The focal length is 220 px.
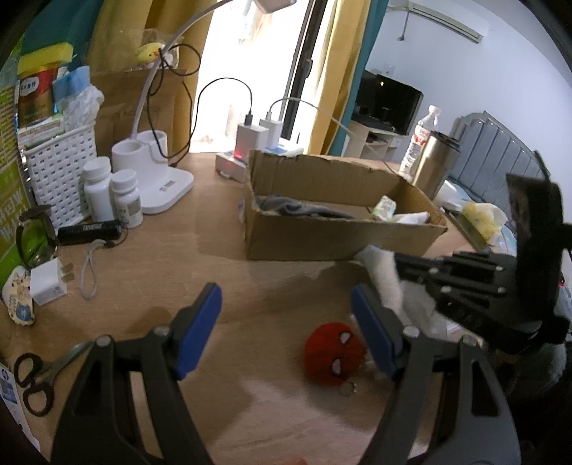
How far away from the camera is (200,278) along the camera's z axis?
186 millimetres

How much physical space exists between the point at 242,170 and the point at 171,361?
29.3 centimetres

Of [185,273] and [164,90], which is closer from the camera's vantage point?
[185,273]

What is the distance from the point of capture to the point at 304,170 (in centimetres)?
28.4

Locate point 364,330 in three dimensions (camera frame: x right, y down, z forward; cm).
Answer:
(3.8, 4.7, 9.2)

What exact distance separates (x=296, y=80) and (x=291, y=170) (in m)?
1.060

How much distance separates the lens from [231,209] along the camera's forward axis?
27.3 cm

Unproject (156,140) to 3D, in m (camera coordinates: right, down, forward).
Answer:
(-0.153, -0.108, 0.214)

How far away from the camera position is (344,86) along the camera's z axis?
2.903ft

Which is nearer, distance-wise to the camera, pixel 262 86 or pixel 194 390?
pixel 194 390

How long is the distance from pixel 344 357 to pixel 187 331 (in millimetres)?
111

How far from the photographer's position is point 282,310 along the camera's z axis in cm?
18.2

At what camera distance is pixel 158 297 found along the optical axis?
15.9cm

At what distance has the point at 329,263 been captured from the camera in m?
0.238

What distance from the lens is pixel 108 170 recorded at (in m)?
0.169

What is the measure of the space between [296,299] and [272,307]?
2.4 cm

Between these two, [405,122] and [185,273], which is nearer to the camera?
[185,273]
